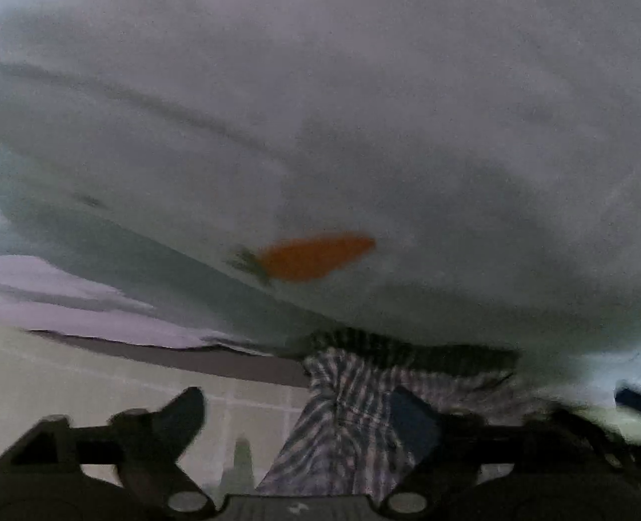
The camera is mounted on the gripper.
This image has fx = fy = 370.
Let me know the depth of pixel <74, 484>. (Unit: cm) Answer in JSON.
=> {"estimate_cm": 4.9}
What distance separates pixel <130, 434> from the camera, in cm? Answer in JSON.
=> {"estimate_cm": 7.8}
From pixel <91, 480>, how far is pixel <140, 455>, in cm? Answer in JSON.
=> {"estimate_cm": 1.7}
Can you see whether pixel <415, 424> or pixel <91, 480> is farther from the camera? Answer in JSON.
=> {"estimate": "pixel <415, 424>"}
